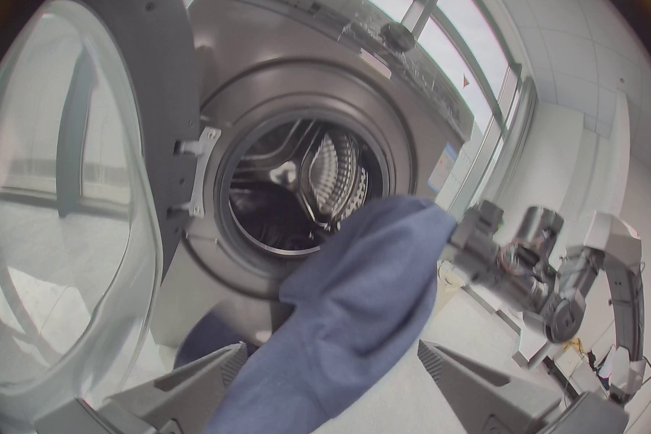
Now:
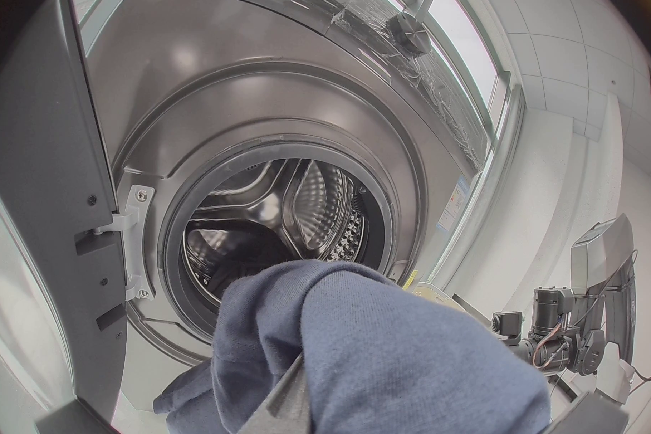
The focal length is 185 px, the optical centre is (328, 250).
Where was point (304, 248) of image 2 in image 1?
[318, 212]
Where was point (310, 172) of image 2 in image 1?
[324, 144]
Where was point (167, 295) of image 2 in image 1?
[215, 213]
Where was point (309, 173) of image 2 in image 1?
[322, 145]
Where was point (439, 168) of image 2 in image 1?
[426, 135]
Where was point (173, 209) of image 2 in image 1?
[235, 146]
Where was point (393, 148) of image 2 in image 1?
[388, 117]
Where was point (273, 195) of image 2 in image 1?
[292, 162]
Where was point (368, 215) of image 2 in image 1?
[370, 169]
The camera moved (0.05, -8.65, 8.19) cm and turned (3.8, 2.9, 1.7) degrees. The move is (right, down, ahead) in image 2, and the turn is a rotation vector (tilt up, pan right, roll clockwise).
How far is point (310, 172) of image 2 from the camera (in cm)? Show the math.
In image 1: (324, 144)
Lens distortion: too large to triangulate
Depth by eye ≈ 47.9 cm
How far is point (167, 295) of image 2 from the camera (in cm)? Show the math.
In image 1: (215, 213)
Lens distortion: too large to triangulate
Depth by eye ≈ 16.9 cm
